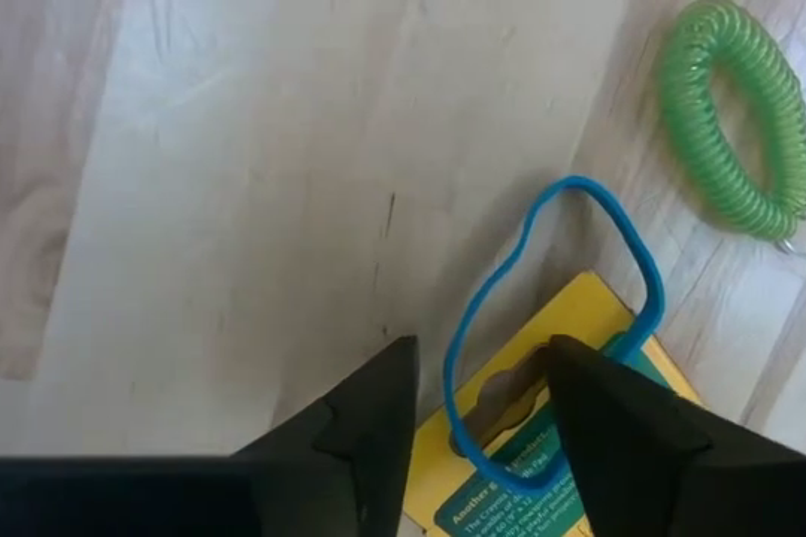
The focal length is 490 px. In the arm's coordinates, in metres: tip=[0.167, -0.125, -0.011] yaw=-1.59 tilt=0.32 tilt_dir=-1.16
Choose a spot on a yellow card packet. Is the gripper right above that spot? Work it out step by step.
Yellow card packet: at (596, 305)
Spot straight below the gripper: (488, 357)
Gap right in the picture ≈ 0.022 m
Gap up in the picture ≈ 0.013 m
Picture right, in the arm's axes = (cos(yaw), sin(yaw)) = (cos(-1.59), sin(-1.59)) = (-0.019, -1.000)
Picture up, in the arm's axes = (-sin(yaw), cos(yaw)) = (1.000, -0.019)
Move = gap right × picture right + gap up × picture up = 0.022 × (-0.019, -1.000) + 0.013 × (1.000, -0.019) = (0.013, -0.022) m
Target = tip + move = (0.167, -0.125) + (0.013, -0.022) = (0.180, -0.147) m
Length of the move = √(0.013² + (-0.022)²) = 0.026 m
Lined up (within 0.02 m)? 0.026 ≥ 0.02, so no
